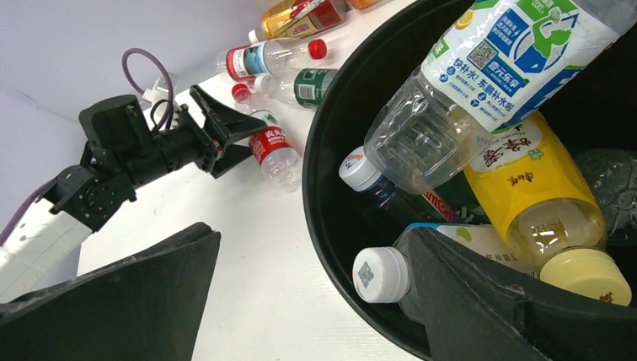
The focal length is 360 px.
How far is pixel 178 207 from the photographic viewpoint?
2.386 feet

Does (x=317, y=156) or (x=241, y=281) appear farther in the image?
(x=241, y=281)

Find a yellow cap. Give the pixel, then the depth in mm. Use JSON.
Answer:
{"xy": [587, 277], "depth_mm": 153}

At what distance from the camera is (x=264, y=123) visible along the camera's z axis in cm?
56.7

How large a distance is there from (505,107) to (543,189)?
0.155 feet

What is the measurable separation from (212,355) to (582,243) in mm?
572

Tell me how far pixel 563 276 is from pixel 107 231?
89.6 centimetres

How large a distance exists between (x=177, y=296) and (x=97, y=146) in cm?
42.6

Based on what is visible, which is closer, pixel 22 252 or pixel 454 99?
pixel 454 99

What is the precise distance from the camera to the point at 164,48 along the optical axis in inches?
29.69

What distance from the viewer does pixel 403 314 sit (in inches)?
8.22

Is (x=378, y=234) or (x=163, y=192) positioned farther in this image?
(x=163, y=192)

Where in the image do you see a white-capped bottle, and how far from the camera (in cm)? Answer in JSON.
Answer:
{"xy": [382, 274], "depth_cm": 19.0}

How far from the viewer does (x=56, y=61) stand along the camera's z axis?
30.07 inches

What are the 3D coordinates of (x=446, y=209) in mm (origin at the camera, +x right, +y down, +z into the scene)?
(99, 22, 279)

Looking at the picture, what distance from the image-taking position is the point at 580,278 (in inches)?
6.06

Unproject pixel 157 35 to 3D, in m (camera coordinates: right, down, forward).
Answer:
(-0.320, -0.289, 0.718)

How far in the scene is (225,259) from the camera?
2.063ft

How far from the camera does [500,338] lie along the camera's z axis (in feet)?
0.245
